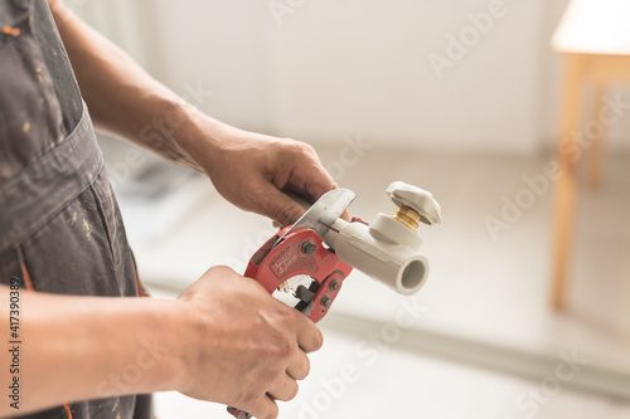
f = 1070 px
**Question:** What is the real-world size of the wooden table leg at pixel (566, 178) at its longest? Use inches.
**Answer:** 26.8 in

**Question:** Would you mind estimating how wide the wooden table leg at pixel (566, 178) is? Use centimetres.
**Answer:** 4.0 cm

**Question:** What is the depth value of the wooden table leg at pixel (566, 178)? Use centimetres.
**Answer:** 283.4 cm

